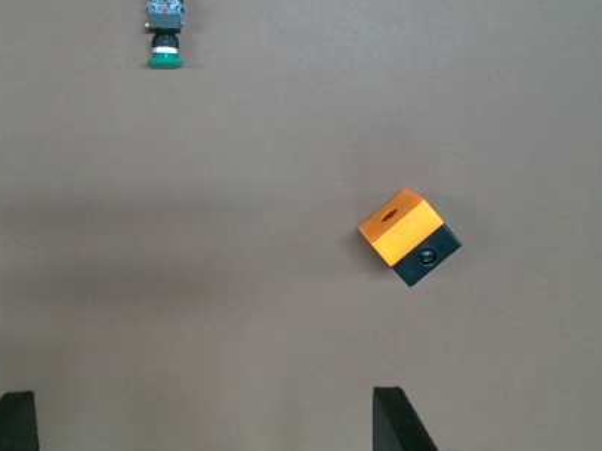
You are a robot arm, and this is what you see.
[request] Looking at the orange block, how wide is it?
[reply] 7.2 centimetres
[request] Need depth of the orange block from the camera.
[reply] 58.8 centimetres
